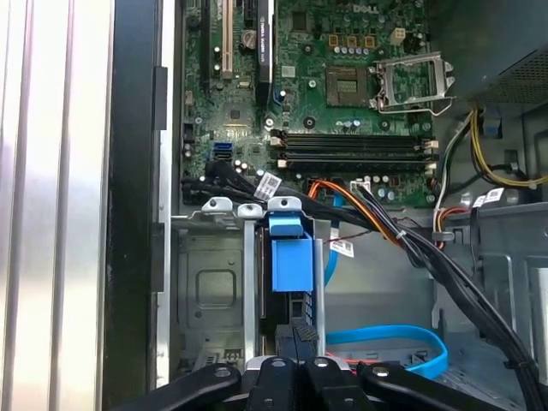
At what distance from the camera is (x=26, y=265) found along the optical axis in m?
0.31

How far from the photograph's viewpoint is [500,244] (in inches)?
9.85

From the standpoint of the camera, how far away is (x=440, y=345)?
0.17m

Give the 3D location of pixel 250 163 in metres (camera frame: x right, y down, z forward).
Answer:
(-0.021, -0.043, 0.317)

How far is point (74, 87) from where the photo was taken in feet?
1.08

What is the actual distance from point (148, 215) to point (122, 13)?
9.8 centimetres

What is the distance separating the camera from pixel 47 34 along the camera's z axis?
33.4cm

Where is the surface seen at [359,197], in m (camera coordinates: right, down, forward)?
(0.073, -0.011, 0.286)

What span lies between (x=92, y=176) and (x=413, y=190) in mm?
311

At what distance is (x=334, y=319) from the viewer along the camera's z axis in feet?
1.08

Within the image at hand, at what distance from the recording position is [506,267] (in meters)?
0.24

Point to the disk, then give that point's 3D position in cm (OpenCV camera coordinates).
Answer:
(291, 260), at (1.0, 2.5, 17.2)

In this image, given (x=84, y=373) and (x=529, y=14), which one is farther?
(x=84, y=373)

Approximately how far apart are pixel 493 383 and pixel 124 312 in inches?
10.86

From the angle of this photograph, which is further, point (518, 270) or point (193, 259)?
point (193, 259)

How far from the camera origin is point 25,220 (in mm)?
313

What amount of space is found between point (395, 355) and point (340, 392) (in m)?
0.27

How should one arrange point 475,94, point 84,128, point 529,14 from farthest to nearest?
point 84,128
point 475,94
point 529,14
